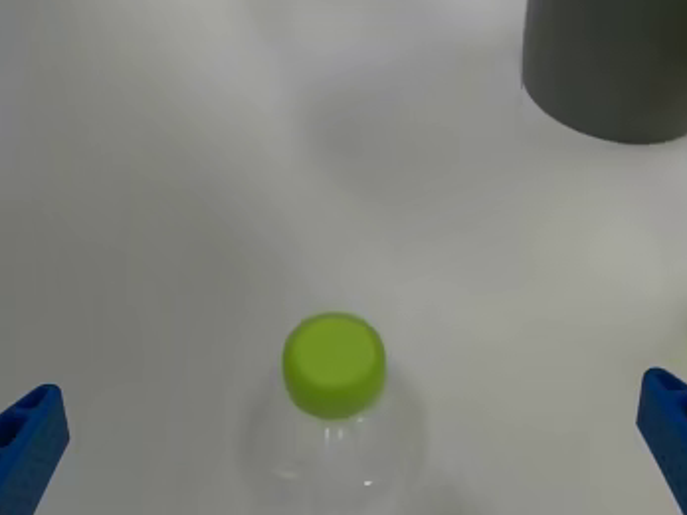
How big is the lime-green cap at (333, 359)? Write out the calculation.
Real size ≈ 3.1 cm
Endpoints: (333, 313), (333, 418)
Size in the image = 418 - 313 = 105 px
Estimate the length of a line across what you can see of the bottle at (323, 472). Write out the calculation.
Real size ≈ 5.6 cm
Endpoints: (244, 459), (410, 488)
Size in the image = √((410 - 244)² + (488 - 459)²) = 169 px
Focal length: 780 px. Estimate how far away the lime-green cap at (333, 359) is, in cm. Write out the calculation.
Depth = focal length × real size / size in the image = 780 × 3.1 / 105 = 23.0 cm
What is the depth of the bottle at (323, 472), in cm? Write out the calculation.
Depth = focal length × real size / size in the image = 780 × 5.6 / 169 = 25.8 cm
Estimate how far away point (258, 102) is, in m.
0.637
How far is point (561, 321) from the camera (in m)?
0.489
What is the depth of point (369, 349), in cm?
23.3
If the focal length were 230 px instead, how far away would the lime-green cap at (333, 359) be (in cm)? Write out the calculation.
Depth = focal length × real size / size in the image = 230 × 3.1 / 105 = 6.8 cm
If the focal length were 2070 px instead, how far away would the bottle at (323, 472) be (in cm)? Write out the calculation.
Depth = focal length × real size / size in the image = 2070 × 5.6 / 169 = 68.6 cm
